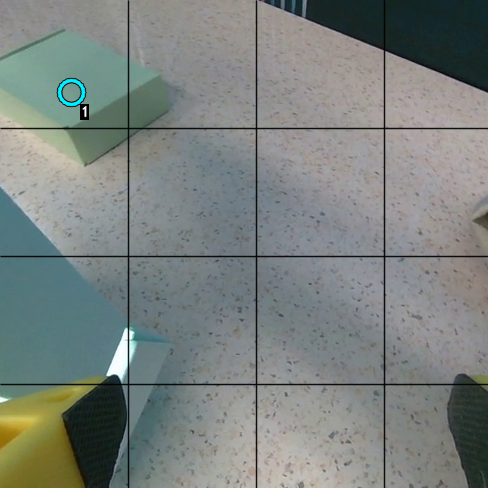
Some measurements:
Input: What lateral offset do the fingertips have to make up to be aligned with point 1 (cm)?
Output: 19.1 cm to the left
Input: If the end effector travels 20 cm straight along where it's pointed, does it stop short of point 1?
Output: yes
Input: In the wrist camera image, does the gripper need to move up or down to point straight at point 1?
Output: up
